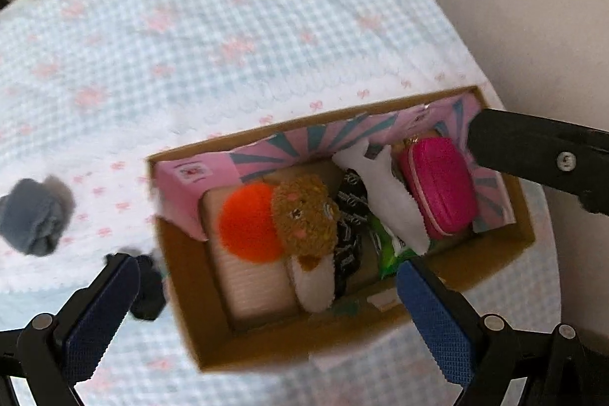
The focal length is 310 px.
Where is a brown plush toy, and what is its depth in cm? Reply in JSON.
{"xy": [306, 222], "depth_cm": 23.5}
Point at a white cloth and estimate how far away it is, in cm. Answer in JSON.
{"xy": [391, 197], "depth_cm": 25.0}
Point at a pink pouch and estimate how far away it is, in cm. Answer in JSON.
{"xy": [438, 189], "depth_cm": 24.9}
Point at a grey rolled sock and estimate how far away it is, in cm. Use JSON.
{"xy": [28, 222], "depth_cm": 25.5}
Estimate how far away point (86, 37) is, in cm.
34.6
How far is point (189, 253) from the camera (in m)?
0.249
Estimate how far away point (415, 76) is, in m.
0.329
